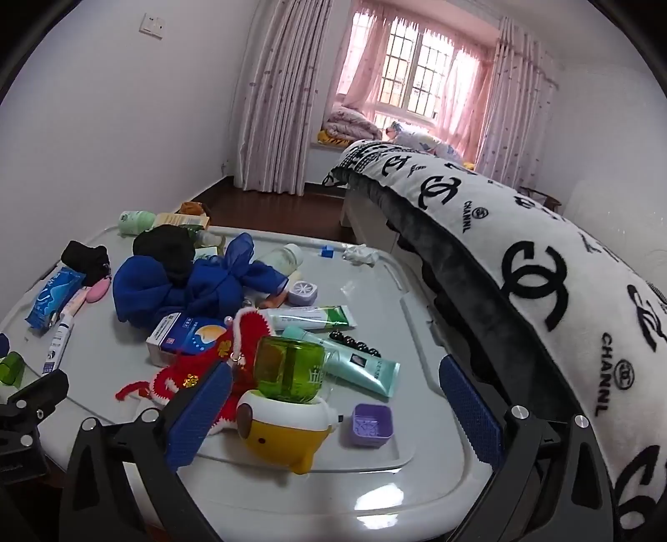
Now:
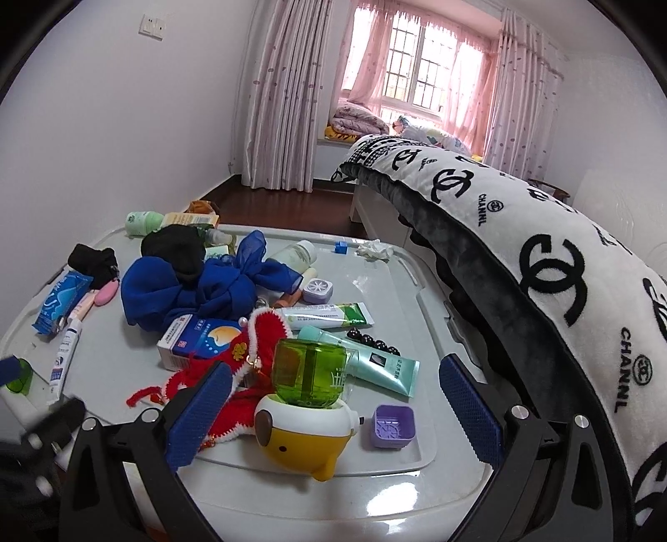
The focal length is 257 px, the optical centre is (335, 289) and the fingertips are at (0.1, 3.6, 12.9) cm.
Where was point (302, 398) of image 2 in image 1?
[282, 394]
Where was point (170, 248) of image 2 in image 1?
[161, 248]
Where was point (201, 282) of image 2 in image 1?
[190, 282]
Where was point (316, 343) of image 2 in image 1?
[295, 341]
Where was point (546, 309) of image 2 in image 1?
[526, 314]
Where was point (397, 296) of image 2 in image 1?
[381, 299]
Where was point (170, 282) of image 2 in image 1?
[160, 281]
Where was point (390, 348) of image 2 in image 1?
[371, 349]
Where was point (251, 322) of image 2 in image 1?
[236, 321]
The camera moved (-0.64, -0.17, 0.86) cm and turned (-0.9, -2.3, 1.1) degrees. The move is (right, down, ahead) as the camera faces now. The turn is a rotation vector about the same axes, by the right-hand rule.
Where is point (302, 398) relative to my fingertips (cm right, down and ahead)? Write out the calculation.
Match in image 1: (282, 394)
Lens distortion: small
Without the rotation = (282, 394) rotated by (0.9, 2.3, -1.1) degrees = (295, 389)
Shift in y = 389 - 398 = -9 px, too small to triangulate
Depth ≈ 13.7 cm
Right of the camera ≈ -1.9 cm
Down from the camera ≈ 6.3 cm
Offset = (right, down, depth) - fingertips = (-1.9, 6.3, 13.7) - (0.1, 3.6, 12.9) = (-2.0, 2.7, 0.8) cm
Is that point where the fingertips would close? no
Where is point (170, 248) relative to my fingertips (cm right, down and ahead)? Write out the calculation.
Match in image 1: (161, 248)
Lens distortion: too large to triangulate
Depth ≈ 22.4 cm
Right of the camera ≈ -17.1 cm
Down from the camera ≈ -4.3 cm
Offset = (right, down, depth) - fingertips = (-17.1, -4.3, 22.4) - (0.1, 3.6, 12.9) = (-17.2, -7.9, 9.5) cm
Is that point where the fingertips would close? no
